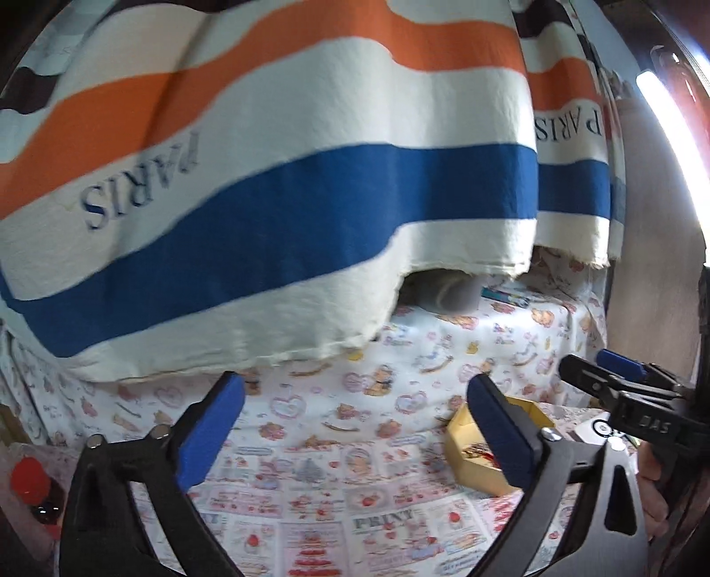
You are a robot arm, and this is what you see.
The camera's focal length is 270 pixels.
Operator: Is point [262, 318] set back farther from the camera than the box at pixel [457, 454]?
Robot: no
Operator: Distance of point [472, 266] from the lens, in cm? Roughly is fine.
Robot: 21 centimeters, roughly.
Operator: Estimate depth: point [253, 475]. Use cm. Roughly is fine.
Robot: Point [253, 475] sits about 22 centimeters away.
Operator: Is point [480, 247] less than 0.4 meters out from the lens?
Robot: yes
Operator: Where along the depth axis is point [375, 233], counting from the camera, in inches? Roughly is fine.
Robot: Approximately 6 inches.
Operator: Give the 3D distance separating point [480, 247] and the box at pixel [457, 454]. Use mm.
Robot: 194 millimeters
